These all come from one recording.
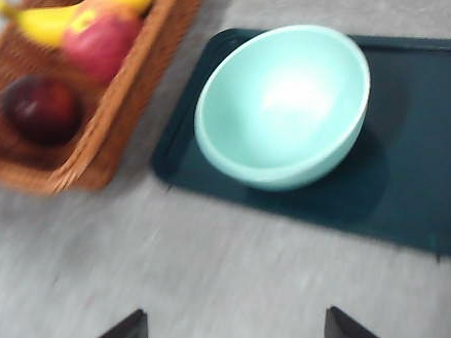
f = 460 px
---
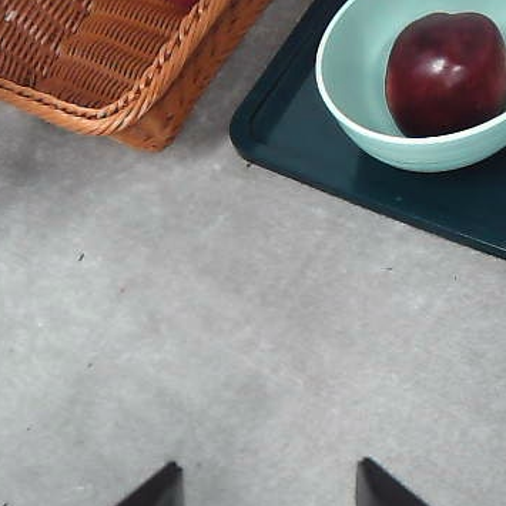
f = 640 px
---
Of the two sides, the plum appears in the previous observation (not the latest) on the left.
